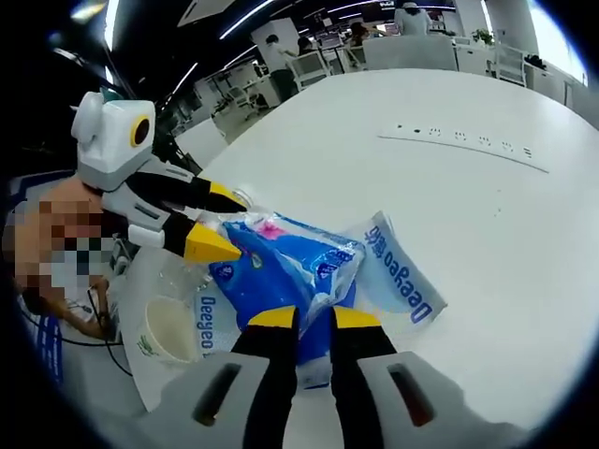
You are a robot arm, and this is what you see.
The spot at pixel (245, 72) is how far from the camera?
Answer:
About 3917 millimetres from the camera.
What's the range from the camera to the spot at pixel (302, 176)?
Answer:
It's 275 millimetres away.
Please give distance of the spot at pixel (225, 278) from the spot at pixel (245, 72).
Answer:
Looks like 5627 millimetres.
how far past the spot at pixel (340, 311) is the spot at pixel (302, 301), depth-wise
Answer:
Close to 25 millimetres.
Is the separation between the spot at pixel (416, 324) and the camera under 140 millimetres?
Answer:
yes
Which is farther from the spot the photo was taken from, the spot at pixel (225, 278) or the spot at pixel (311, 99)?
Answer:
Probably the spot at pixel (311, 99).
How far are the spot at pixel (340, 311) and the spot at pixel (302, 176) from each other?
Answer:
My estimate is 211 millimetres.
